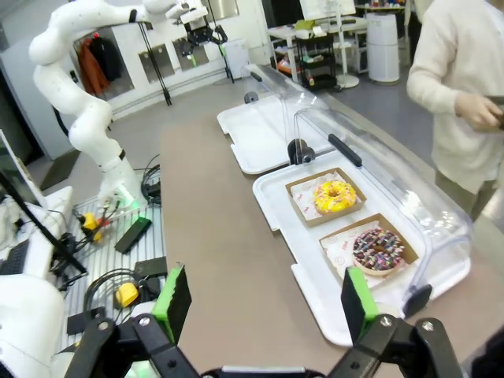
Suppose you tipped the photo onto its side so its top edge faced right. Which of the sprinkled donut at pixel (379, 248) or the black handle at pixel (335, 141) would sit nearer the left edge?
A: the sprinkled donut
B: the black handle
A

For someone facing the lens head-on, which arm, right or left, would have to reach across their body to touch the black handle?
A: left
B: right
B

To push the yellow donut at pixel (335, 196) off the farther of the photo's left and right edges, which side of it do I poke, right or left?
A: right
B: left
A

